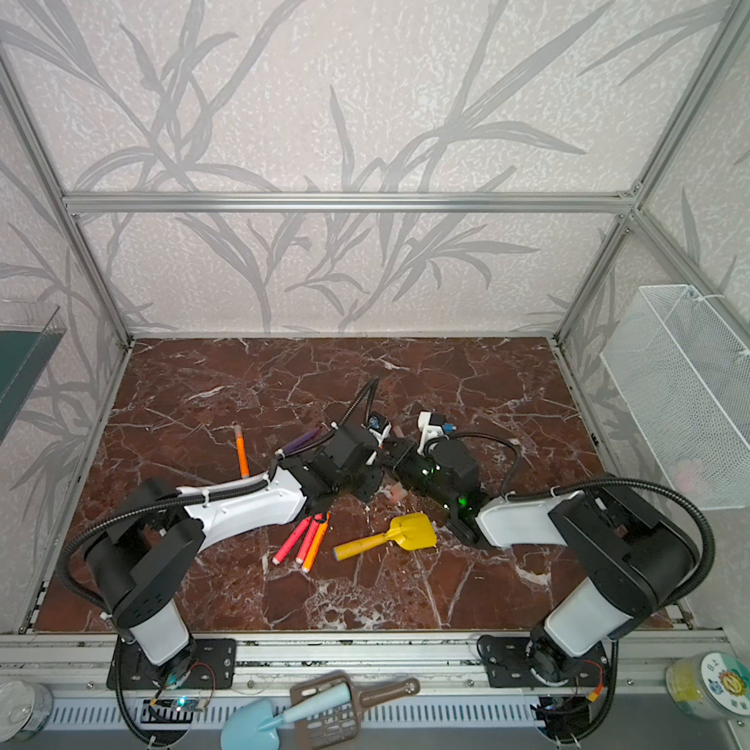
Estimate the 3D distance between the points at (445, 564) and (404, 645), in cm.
16.2
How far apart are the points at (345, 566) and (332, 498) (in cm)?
26.6
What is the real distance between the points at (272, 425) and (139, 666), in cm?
50.8
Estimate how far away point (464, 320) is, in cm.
125.6
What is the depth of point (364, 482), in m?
0.783
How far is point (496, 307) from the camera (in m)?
1.225
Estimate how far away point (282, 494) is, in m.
0.586
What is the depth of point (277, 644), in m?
0.783
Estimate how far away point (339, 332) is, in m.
1.281
